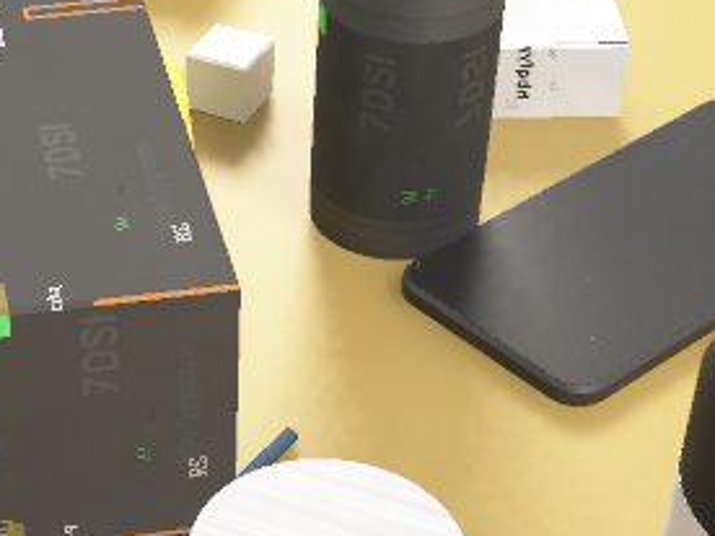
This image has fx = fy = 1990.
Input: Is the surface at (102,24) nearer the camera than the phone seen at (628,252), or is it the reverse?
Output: Should be the surface at (102,24).
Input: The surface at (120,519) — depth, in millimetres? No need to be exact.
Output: 305 mm.
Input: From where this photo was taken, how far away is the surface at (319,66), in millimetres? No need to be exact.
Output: Looks like 616 mm.
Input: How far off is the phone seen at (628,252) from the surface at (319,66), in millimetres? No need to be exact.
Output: Roughly 112 mm.
